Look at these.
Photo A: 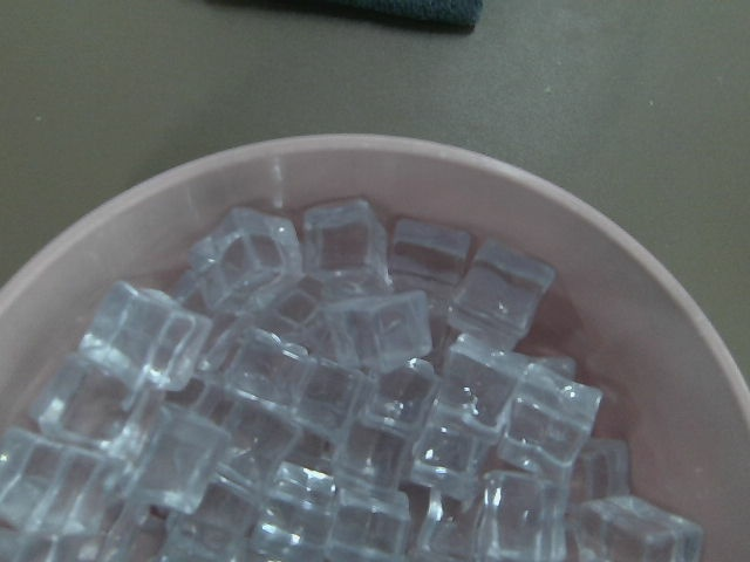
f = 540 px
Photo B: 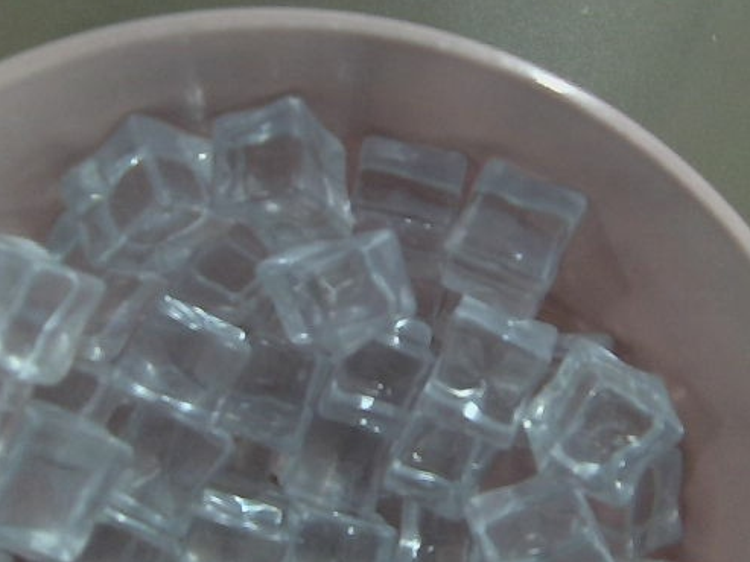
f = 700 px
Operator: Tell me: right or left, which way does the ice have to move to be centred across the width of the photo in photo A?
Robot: right
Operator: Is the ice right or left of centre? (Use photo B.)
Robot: right
